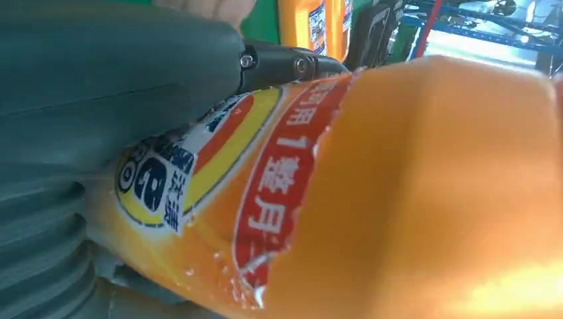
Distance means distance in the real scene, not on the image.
The straight-line distance between point (293,39) and point (248,33) is 6.9 cm.
Measured from the camera, point (293,39) is 41.6 cm away.
Measured from the camera, point (248,33) is 38.7 cm away.
